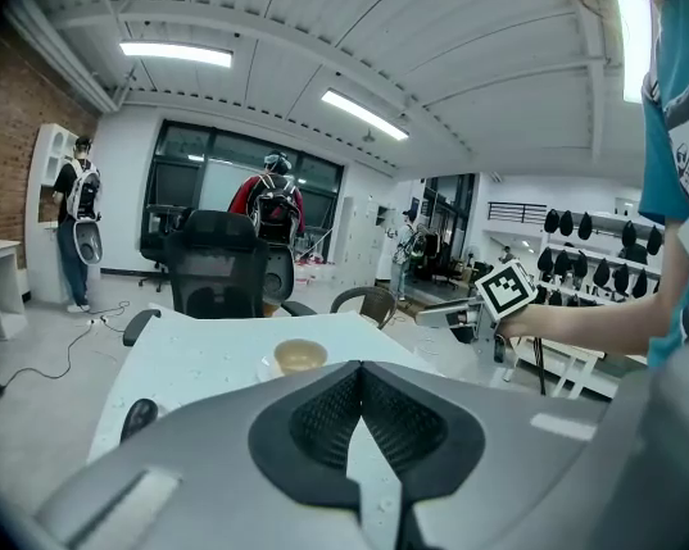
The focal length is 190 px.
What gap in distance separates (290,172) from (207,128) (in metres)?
1.743

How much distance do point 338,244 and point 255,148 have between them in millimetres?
2423

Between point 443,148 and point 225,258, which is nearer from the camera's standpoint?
point 225,258

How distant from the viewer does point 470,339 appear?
28.7 centimetres

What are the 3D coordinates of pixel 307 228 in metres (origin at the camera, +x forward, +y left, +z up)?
(3.935, 0.778, 0.957)

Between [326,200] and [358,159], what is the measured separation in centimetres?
109.1

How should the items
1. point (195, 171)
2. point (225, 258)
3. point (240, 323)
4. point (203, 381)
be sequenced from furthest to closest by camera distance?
1. point (195, 171)
2. point (225, 258)
3. point (240, 323)
4. point (203, 381)

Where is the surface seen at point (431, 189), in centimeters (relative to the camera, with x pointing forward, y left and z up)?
(457.7, -230.2, 229.7)

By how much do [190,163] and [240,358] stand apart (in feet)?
12.410

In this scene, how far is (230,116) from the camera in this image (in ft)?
7.561

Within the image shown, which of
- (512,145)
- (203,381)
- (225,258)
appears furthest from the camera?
(512,145)

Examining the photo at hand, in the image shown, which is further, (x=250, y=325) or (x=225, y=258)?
(x=225, y=258)

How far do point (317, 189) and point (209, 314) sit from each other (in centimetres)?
356.5

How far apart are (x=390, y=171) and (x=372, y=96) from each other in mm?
2267

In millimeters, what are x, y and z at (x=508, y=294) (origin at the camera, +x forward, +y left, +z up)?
(215, -225, -29)

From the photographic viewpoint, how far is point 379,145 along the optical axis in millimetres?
3201

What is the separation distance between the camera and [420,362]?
49.7 centimetres

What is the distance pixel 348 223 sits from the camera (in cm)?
354.8

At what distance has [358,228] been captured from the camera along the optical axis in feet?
11.903

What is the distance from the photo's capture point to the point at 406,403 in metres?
0.072

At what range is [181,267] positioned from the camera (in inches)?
29.95

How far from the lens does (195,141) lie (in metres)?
2.472

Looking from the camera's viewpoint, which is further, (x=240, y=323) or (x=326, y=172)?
(x=326, y=172)
